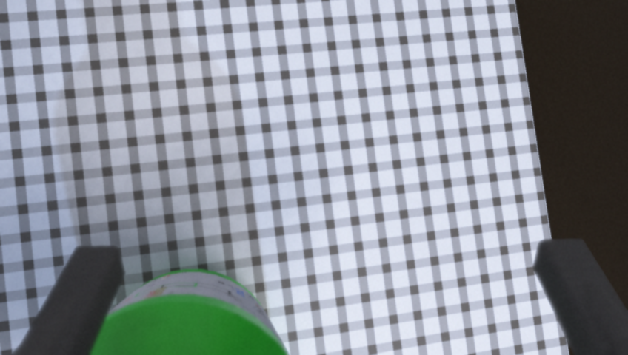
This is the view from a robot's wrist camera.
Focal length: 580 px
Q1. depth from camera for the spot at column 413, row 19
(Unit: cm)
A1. 23.9 centimeters

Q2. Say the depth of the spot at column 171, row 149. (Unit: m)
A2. 0.219 meters

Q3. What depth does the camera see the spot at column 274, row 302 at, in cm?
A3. 22.1 centimeters

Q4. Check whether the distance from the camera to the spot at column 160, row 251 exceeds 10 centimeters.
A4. yep

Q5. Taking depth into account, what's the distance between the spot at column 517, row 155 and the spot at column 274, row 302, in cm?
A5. 11.6 centimeters

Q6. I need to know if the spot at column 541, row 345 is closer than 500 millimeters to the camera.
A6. yep

